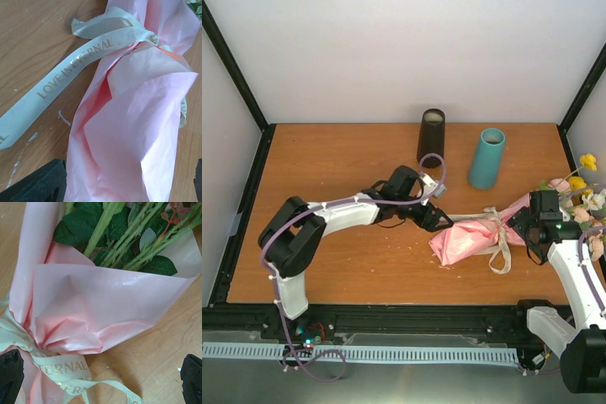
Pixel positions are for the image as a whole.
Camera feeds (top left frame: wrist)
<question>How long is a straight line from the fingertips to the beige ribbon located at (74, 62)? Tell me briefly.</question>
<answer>Looks like 6.1 inches.</answer>
